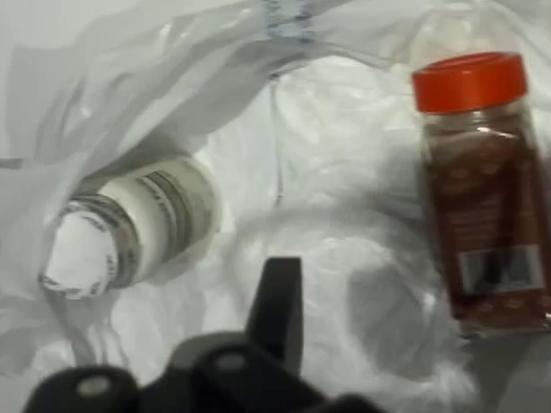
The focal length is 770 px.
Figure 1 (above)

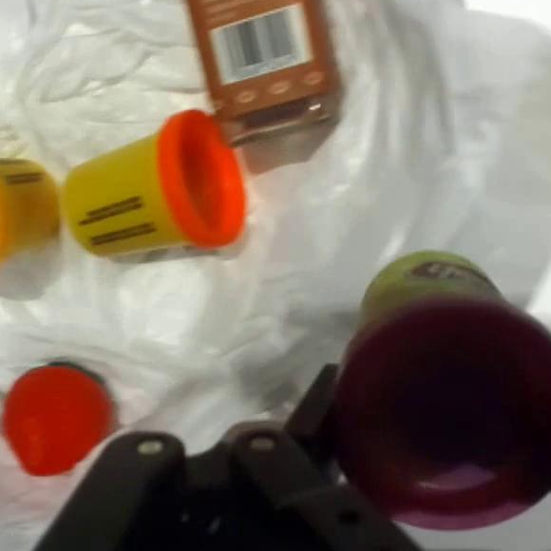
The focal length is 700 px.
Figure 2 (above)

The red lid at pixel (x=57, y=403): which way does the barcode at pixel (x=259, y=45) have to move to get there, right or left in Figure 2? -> Left.
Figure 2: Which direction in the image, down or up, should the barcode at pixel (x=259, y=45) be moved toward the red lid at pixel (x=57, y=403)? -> Down.
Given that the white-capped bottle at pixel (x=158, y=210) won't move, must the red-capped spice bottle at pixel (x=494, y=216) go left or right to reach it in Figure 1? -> Left.
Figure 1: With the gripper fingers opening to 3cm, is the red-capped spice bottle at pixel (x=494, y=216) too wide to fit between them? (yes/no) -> Yes.
